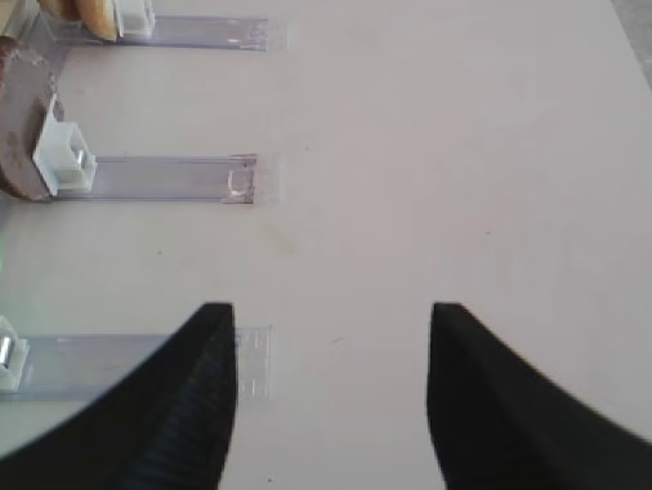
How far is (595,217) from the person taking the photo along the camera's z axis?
0.375 m

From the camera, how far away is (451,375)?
4.12 inches

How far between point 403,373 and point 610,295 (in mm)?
126

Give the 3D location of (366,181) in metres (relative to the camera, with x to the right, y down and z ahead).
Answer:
(0.025, -0.039, 0.377)

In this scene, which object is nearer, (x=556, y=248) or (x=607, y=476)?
(x=607, y=476)

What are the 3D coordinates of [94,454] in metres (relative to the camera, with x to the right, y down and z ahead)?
(-0.025, 0.022, 0.069)

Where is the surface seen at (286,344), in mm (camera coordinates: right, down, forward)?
(-19, 49, 313)

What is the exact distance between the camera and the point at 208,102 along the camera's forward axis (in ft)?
1.333

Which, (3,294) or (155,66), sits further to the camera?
(155,66)

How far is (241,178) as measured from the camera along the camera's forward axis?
0.369 metres

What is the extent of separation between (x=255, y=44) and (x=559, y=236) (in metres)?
0.243

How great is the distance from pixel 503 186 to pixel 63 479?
1.155 feet

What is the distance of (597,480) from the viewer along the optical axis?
6.4cm

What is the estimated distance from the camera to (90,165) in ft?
1.157

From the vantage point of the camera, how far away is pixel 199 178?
14.49 inches

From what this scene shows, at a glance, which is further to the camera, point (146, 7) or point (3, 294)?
point (146, 7)

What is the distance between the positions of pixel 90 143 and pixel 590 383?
0.308m

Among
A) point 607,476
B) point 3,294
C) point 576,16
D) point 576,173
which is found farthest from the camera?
point 576,16

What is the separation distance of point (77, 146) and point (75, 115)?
0.230ft

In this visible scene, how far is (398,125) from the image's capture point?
406 millimetres

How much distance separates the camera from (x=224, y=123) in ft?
1.302

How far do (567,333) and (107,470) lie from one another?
304 millimetres

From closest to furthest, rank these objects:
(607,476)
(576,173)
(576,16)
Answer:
1. (607,476)
2. (576,173)
3. (576,16)
